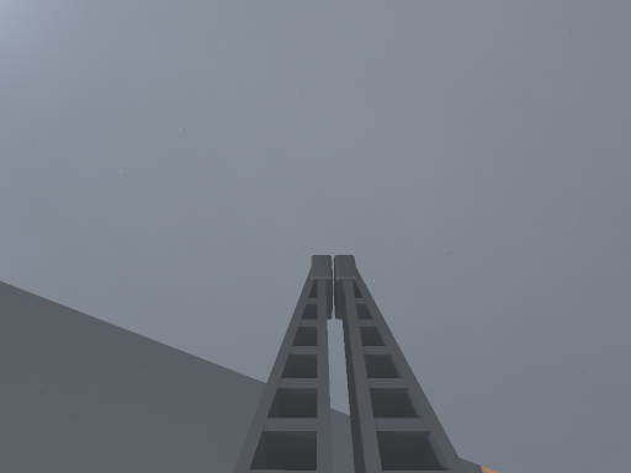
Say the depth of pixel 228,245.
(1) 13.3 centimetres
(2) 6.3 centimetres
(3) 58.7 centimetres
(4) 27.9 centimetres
4
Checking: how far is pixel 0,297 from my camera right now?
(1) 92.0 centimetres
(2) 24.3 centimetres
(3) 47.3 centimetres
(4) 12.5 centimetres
3
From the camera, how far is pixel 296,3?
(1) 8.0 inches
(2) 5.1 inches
1
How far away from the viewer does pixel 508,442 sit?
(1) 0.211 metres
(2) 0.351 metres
2
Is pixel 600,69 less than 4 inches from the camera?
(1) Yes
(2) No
2
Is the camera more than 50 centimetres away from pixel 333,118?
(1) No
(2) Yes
1
